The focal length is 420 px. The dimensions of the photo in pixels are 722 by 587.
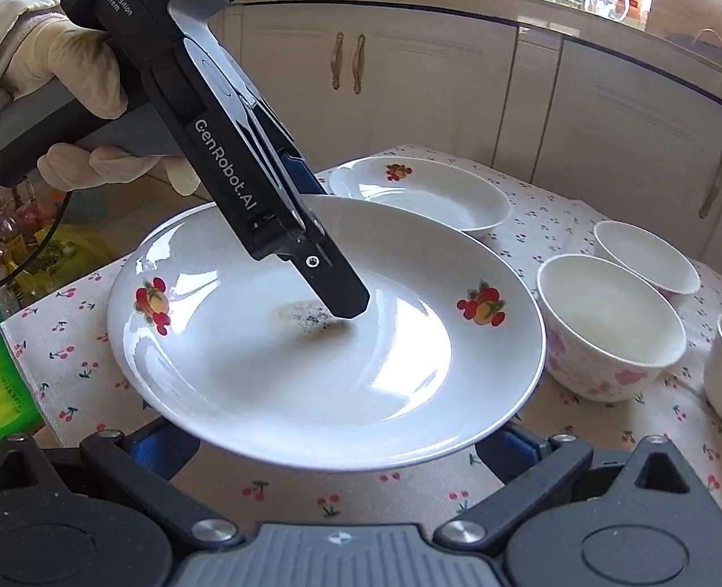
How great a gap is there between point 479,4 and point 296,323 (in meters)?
0.746

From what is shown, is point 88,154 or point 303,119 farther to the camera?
point 303,119

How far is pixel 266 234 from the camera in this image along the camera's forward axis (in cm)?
12.4

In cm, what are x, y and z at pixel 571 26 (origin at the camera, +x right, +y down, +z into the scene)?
(36.1, -45.5, 54.7)

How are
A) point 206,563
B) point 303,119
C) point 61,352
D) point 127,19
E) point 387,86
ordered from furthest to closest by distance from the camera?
point 303,119, point 387,86, point 61,352, point 127,19, point 206,563

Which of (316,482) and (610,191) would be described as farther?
(610,191)

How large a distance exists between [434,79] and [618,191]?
16.67 inches

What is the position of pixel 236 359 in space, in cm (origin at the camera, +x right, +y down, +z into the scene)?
(-4.3, 2.3, 14.0)

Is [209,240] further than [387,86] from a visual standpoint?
No

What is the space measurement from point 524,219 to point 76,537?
455mm

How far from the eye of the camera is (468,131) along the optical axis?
79.6cm

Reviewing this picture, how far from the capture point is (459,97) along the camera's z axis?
0.769 meters

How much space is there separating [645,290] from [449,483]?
20.7 cm

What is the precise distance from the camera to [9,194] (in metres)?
1.140

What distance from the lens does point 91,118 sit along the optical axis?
140 millimetres

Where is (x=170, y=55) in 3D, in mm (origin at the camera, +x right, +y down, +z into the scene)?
(-58, -75, 107)

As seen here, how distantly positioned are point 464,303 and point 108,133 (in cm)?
16.5

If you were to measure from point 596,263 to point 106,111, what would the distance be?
30.4cm

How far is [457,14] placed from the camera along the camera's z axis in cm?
68.1

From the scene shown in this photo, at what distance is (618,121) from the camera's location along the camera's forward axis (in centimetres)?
61.2

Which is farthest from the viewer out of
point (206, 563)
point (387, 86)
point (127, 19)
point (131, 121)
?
point (387, 86)

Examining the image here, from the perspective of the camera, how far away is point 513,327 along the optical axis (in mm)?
140

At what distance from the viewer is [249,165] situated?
0.118 m
